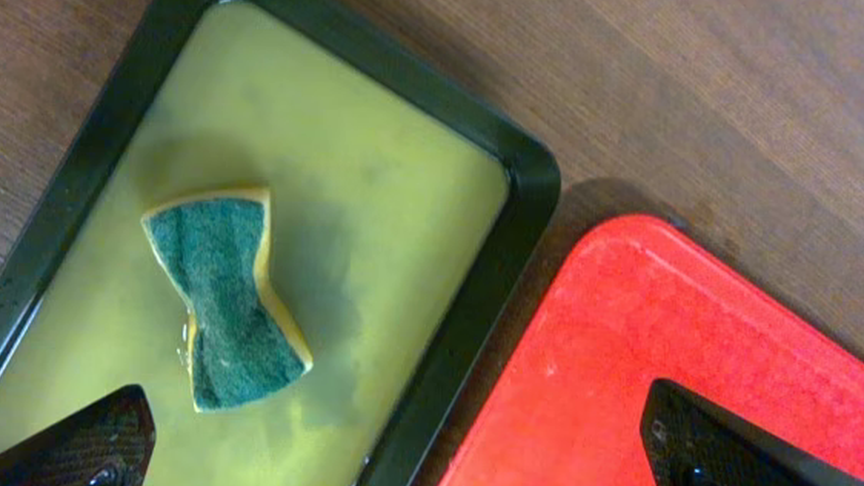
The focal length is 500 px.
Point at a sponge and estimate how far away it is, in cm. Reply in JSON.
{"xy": [206, 231], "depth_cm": 20.7}
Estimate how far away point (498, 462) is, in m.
0.284
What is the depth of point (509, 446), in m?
0.285
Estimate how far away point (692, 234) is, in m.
0.308
